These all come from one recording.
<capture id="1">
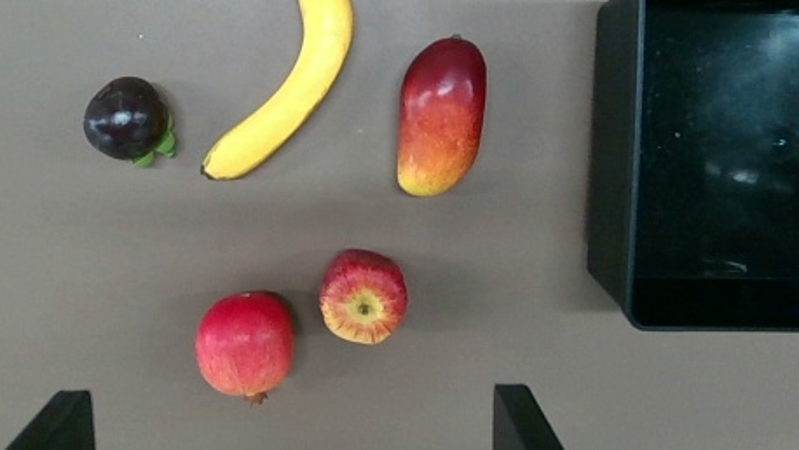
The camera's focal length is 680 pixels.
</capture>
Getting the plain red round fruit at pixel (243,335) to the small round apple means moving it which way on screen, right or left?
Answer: right
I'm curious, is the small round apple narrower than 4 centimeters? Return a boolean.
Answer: false
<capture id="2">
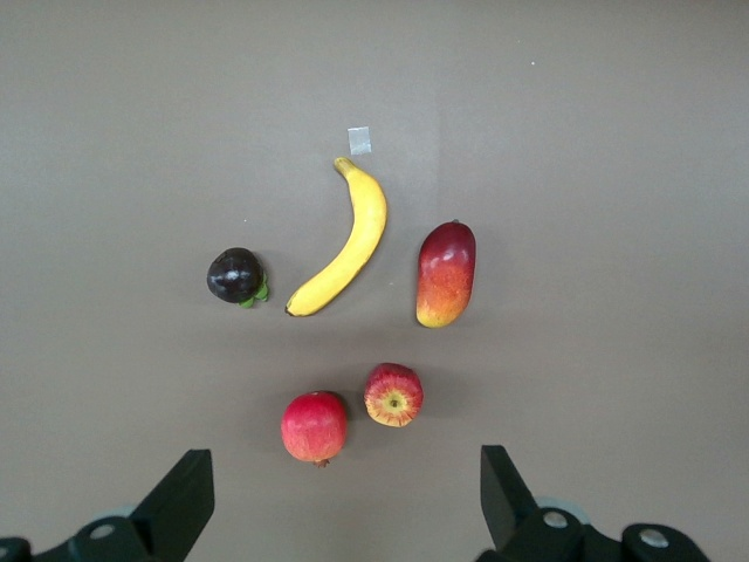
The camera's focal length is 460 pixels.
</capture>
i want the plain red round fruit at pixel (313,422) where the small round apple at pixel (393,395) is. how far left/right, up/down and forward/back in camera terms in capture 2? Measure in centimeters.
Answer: 8.9 centimeters to the right, then 2.9 centimeters up, then 0.2 centimeters forward
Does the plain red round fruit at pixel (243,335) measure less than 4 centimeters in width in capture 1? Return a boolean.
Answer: false
